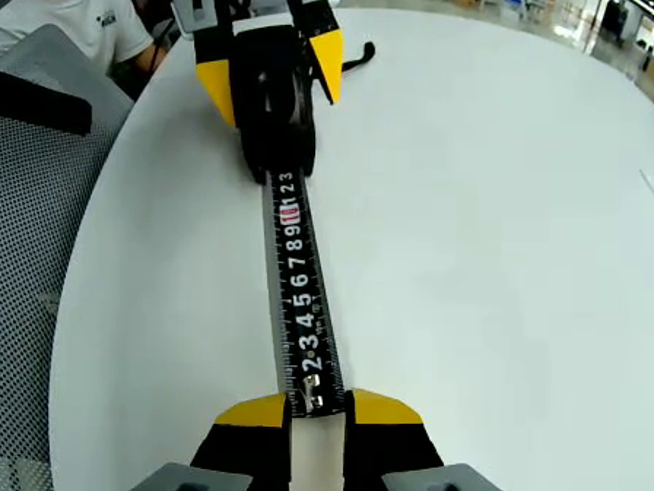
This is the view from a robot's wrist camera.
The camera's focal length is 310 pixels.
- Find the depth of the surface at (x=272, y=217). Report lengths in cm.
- It's roughly 17.1 centimeters from the lens.
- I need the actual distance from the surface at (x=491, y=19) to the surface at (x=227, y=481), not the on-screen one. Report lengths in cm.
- Roughly 413.7 centimeters.
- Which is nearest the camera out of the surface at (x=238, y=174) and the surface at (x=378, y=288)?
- The nearer one is the surface at (x=378, y=288).
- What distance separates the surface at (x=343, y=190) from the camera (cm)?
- 19.0 centimeters from the camera.
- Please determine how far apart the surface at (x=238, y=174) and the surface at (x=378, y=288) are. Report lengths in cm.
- Just about 12.0 centimeters.
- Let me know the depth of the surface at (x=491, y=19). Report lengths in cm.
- Looks like 251.9 centimeters.
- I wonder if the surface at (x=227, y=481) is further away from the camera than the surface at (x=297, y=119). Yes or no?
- no
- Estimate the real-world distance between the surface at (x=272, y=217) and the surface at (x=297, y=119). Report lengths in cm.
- About 5.8 centimeters, straight-line.
